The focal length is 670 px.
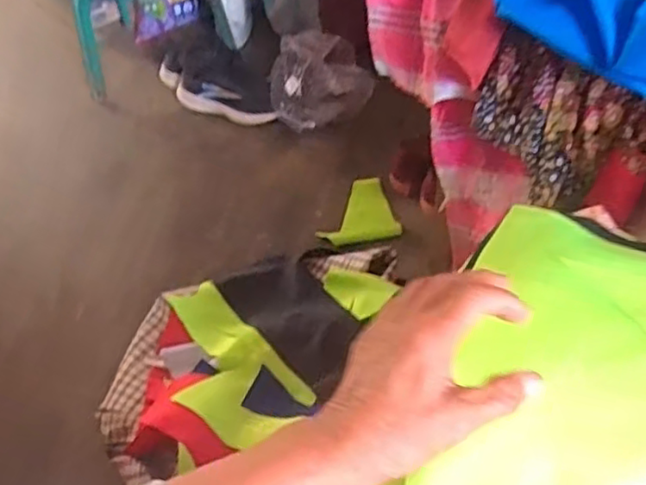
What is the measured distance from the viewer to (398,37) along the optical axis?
0.879 metres

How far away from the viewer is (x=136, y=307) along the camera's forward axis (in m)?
1.116

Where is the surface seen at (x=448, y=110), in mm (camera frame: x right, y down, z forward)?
(161, -168, 862)

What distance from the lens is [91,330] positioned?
1078 millimetres

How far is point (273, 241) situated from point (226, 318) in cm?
25.3

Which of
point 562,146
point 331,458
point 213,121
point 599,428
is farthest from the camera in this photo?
point 213,121

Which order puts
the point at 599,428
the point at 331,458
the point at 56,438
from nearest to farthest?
the point at 331,458 → the point at 599,428 → the point at 56,438

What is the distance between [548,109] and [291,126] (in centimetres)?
75.3

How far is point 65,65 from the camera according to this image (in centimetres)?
148.9

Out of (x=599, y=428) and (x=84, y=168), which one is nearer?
(x=599, y=428)

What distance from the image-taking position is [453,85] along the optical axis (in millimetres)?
824

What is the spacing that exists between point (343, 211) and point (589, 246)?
2.505ft

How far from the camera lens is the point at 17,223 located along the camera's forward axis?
123.4 cm

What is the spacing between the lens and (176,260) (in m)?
1.183

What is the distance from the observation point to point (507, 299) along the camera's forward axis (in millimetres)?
375

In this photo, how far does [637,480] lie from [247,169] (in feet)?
3.433

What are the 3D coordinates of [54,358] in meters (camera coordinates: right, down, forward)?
(-0.418, 0.181, 1.050)

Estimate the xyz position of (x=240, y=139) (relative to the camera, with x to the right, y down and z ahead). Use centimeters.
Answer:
(-17.3, -21.5, 140.5)

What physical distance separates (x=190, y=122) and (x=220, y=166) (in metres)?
0.165

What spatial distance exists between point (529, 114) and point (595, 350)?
1.198 ft

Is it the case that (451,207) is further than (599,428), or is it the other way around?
(451,207)

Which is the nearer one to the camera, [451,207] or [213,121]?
[451,207]

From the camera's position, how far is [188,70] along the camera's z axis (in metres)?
1.387
